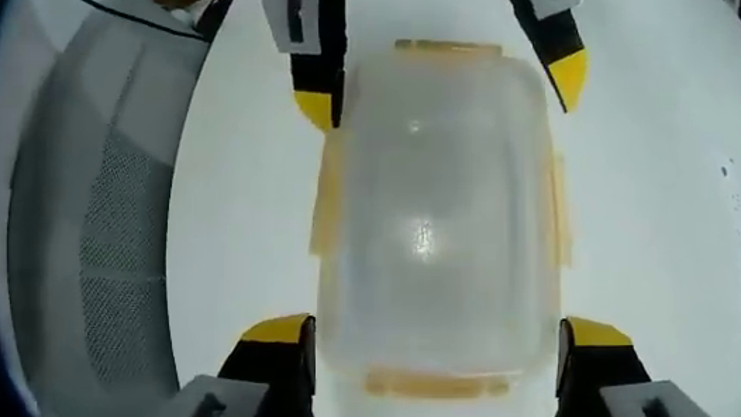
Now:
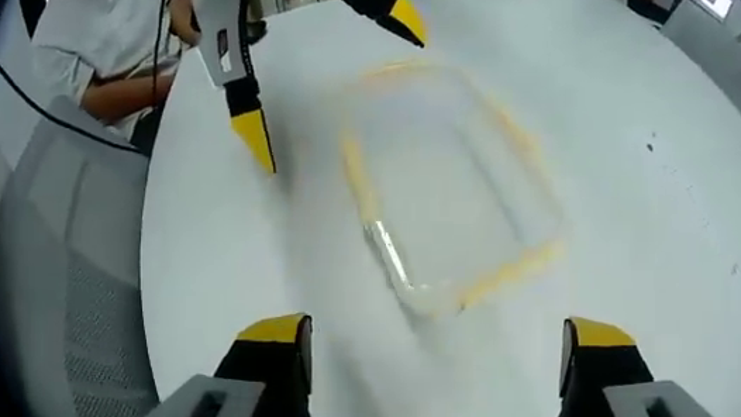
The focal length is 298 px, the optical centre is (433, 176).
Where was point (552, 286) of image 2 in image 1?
[582, 283]
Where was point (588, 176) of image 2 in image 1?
[656, 180]
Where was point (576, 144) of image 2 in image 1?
[656, 141]
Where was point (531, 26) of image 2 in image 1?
[641, 0]
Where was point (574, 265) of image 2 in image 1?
[610, 268]
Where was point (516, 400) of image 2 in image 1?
[502, 384]
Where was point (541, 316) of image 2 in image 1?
[560, 309]
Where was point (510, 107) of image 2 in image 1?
[601, 77]
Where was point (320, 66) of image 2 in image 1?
out of view
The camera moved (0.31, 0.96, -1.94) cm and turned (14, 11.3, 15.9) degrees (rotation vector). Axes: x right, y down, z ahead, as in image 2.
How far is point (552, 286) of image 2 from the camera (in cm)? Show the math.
Match in image 1: (582, 283)
Lens distortion: too large to triangulate
Depth by eye: about 20.4 cm
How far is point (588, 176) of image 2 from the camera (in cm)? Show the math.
Match in image 1: (656, 180)
Lens distortion: too large to triangulate
Depth by eye: about 26.7 cm
